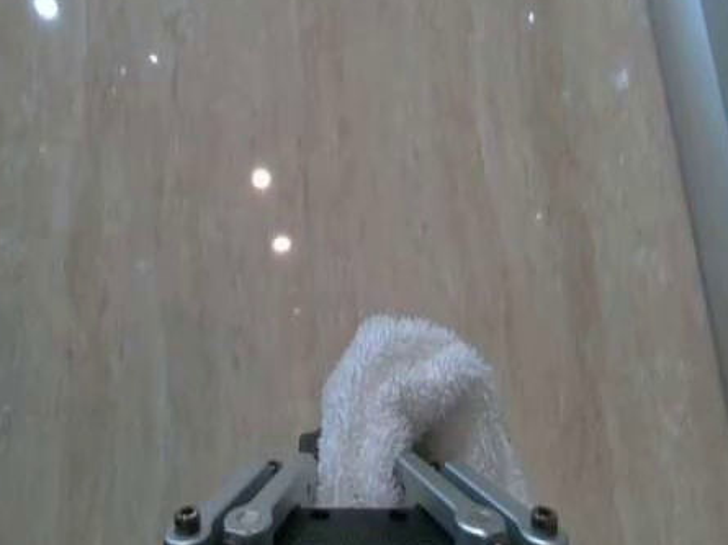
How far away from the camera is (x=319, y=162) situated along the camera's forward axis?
351mm

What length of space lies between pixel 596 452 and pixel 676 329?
0.252 feet

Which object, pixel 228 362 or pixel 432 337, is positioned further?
pixel 228 362

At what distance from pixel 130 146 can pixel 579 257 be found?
0.297 meters

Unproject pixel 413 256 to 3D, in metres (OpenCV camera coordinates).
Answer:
(0.030, -0.008, 0.339)

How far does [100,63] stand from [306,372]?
0.723 feet

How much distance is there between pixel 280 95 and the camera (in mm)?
360

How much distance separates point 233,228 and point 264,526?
23.2 centimetres

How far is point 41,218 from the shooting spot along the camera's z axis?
0.333 metres

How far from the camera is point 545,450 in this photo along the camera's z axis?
0.317 m

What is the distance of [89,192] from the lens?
1.111 feet

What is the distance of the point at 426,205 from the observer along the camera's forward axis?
13.67 inches

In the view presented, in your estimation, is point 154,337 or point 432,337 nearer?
point 432,337

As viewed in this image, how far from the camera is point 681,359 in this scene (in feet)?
1.089

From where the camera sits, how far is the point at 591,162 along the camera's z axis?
1.177 feet

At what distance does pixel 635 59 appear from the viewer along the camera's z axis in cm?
37.6

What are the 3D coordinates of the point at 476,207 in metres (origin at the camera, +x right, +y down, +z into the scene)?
(0.071, -0.032, 0.348)

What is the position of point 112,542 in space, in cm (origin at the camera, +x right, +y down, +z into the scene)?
(-14.6, 11.7, 29.5)

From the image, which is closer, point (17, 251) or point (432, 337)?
point (432, 337)

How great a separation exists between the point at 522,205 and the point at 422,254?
69mm

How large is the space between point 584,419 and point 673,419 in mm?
51
